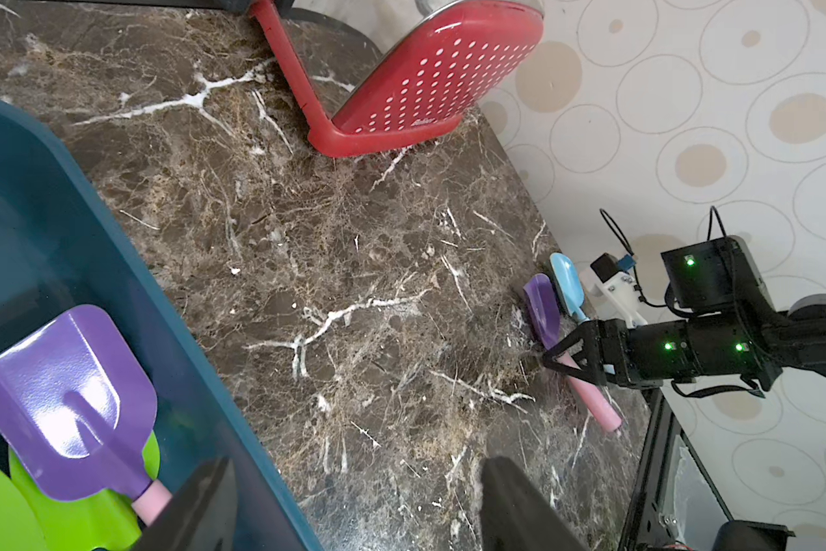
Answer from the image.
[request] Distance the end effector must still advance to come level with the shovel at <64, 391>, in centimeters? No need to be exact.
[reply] 11
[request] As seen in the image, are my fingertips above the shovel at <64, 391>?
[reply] no
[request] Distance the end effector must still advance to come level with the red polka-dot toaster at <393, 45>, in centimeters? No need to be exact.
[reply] 33
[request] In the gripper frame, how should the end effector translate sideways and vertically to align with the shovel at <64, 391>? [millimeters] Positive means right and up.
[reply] [-156, -89]
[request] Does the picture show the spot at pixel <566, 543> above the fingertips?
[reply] no
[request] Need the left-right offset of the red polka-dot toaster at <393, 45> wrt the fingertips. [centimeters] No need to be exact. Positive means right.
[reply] +3
